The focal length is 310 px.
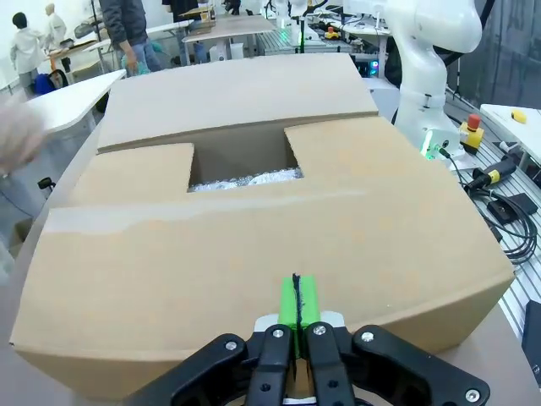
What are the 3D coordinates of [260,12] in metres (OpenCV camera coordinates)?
(-0.078, -2.144, 2.922)

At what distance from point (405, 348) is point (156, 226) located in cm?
17.6

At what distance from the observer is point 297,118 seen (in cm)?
33.9

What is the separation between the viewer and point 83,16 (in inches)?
118.01

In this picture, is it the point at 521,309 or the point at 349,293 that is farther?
the point at 521,309

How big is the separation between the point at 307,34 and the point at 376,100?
67.3cm

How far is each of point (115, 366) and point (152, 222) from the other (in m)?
0.104

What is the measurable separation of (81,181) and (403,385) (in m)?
0.330

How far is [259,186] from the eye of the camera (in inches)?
9.21

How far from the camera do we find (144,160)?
1.011 ft

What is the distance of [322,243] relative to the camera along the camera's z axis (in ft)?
0.632

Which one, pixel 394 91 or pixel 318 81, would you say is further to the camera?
pixel 394 91

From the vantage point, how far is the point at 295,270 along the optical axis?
0.585 feet

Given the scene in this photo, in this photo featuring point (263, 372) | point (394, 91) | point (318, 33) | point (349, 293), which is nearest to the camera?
point (263, 372)

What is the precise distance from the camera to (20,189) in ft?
6.915

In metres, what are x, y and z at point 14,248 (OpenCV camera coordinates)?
(-1.458, 0.239, 1.325)

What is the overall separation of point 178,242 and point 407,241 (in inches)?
5.95

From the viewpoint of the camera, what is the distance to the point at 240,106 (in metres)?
0.345

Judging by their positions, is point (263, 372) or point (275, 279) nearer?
point (263, 372)

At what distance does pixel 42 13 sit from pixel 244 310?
15.002 ft

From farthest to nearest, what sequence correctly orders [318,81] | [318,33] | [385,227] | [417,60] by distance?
[318,33], [417,60], [318,81], [385,227]

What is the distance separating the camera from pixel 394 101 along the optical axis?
1.797 m

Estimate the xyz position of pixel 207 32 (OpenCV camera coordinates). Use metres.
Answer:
(-0.395, -1.140, 1.764)
